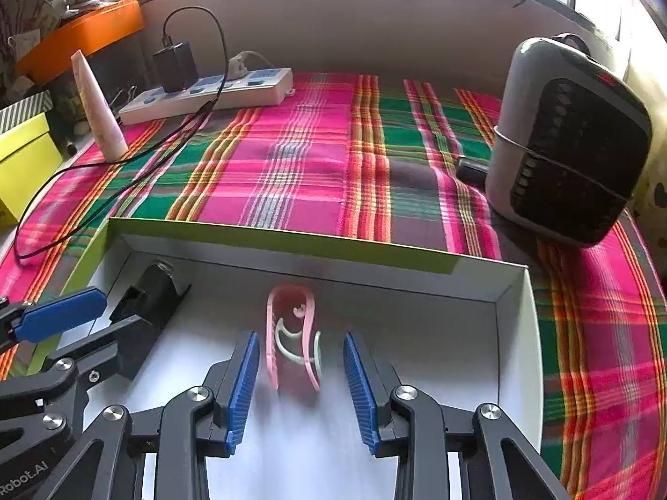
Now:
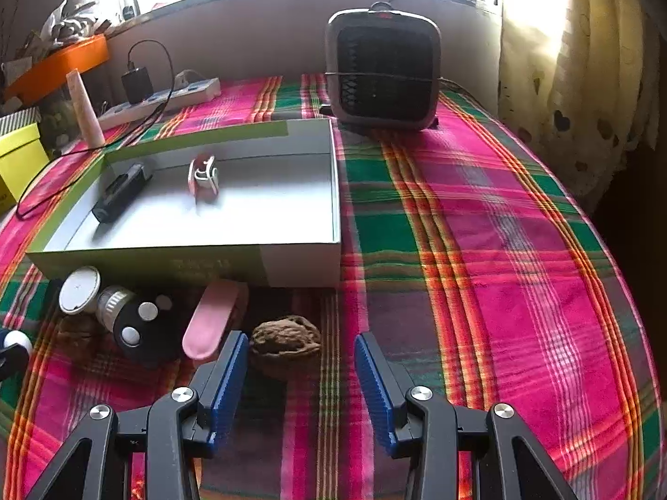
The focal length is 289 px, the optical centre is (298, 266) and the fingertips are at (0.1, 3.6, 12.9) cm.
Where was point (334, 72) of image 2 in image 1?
[520, 144]
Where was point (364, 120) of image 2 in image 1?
[532, 225]
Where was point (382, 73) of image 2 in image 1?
[580, 172]
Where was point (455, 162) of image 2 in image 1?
[612, 318]
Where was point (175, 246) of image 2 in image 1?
out of view
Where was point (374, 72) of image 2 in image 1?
[572, 164]
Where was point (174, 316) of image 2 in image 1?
out of view
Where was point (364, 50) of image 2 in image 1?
[570, 122]
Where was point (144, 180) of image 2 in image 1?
[177, 296]
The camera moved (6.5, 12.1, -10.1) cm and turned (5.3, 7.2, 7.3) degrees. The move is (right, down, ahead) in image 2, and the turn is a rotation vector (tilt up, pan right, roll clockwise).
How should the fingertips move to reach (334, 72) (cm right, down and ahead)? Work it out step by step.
Match in image 1: (520, 144)
Lens distortion: too large to triangulate
Depth ≈ 24.0 cm
Right of the camera ≈ 3.6 cm
Down from the camera ≈ -19.4 cm
Offset = (right, down, depth) - fingertips = (3.6, -19.4, 24.0) - (0.1, 3.6, 12.9) = (3.5, -23.0, 11.1) cm
Would the fingertips close on that exact spot? no
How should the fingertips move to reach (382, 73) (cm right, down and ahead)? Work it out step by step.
Match in image 1: (580, 172)
Lens distortion: too large to triangulate
Depth ≈ 22.4 cm
Right of the camera ≈ 8.2 cm
Down from the camera ≈ -18.6 cm
Offset = (right, down, depth) - fingertips = (8.2, -18.6, 22.4) - (0.1, 3.6, 12.9) = (8.1, -22.2, 9.5) cm
Would the fingertips close on that exact spot? no
